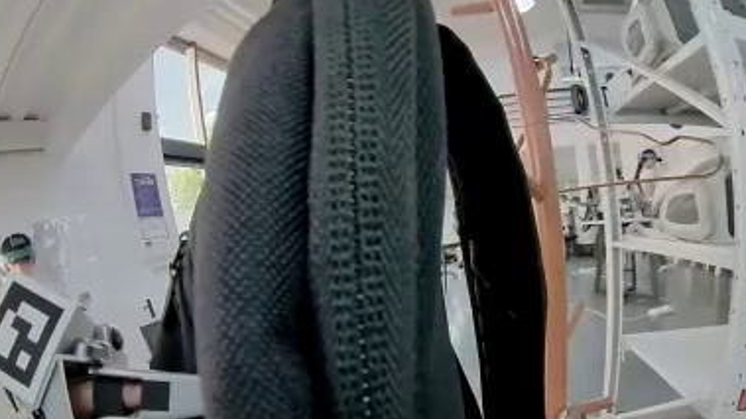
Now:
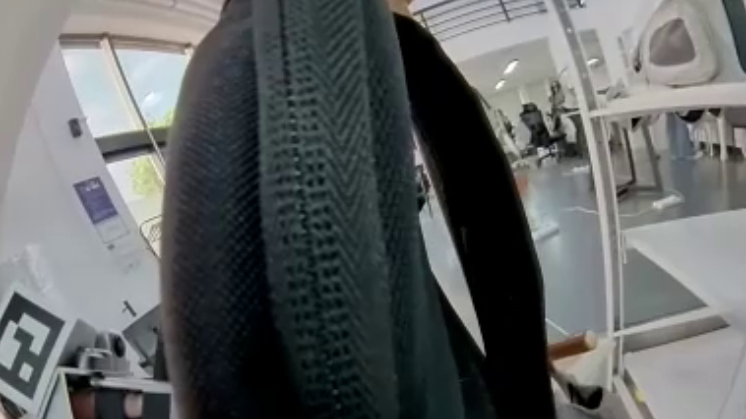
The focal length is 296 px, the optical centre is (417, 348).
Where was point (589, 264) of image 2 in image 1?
[589, 357]
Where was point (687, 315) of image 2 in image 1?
[666, 404]
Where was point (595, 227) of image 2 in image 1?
[601, 324]
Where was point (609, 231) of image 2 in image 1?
[613, 333]
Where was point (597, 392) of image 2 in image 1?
out of view
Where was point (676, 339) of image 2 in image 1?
out of view
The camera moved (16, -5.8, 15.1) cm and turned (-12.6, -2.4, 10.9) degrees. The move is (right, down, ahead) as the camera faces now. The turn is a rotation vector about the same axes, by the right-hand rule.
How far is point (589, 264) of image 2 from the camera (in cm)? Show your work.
In image 1: (589, 357)
Lens distortion: too large to triangulate
Depth by eye ~ 142.2 cm
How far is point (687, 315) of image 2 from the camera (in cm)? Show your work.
In image 1: (666, 404)
Lens distortion: too large to triangulate
Depth by eye ~ 47.2 cm
